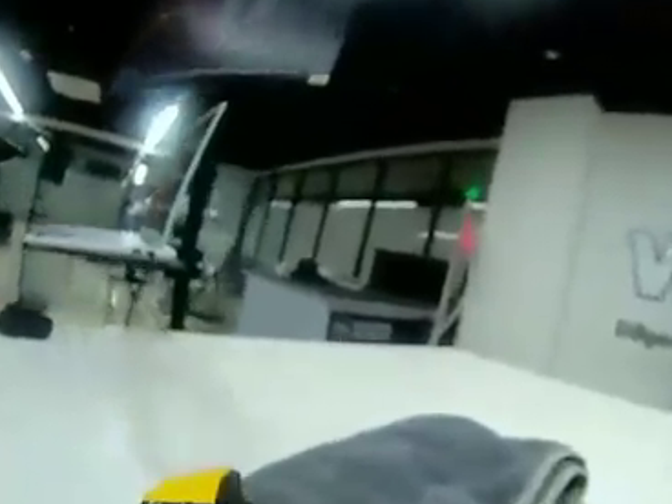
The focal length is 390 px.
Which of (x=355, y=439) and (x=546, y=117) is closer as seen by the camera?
(x=355, y=439)

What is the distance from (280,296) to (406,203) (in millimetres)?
2319

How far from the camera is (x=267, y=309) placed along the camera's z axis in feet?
8.636

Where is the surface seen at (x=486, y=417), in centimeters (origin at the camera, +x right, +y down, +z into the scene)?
(20.0, 22.8, 47.0)

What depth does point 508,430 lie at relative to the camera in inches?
16.69

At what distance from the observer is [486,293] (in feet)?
8.478

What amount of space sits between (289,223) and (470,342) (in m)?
3.685

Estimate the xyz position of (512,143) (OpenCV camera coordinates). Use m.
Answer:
(1.298, -0.877, 2.697)

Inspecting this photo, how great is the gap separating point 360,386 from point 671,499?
1.424 feet

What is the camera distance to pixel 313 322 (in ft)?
7.503

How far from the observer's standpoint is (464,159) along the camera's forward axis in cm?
385.7

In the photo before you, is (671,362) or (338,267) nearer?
(671,362)

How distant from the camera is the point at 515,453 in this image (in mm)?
203

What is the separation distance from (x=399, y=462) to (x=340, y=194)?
5179mm

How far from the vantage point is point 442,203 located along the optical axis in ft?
13.032

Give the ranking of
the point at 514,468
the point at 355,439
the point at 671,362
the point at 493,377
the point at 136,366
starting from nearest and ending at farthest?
the point at 514,468, the point at 355,439, the point at 136,366, the point at 493,377, the point at 671,362

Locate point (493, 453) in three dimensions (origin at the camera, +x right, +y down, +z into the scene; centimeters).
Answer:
(9.9, 13.3, 21.5)

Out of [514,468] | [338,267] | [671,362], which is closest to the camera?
[514,468]

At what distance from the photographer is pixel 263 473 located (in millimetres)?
203

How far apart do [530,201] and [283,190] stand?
4.211 meters

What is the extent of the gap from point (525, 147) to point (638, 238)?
109.0 centimetres

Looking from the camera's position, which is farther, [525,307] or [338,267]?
[338,267]

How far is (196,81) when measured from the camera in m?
0.657
